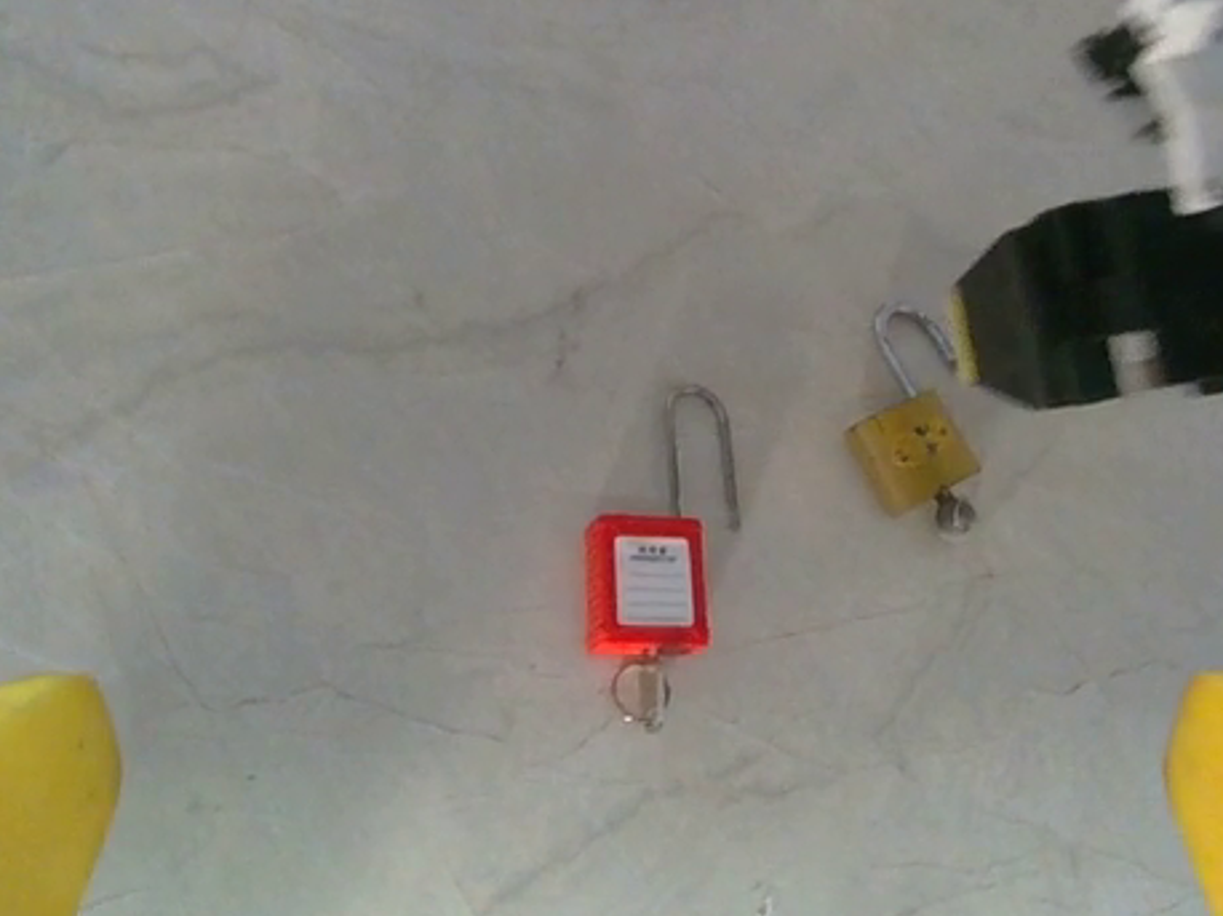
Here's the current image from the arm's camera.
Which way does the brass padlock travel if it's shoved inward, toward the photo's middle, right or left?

left

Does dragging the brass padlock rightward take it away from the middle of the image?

yes

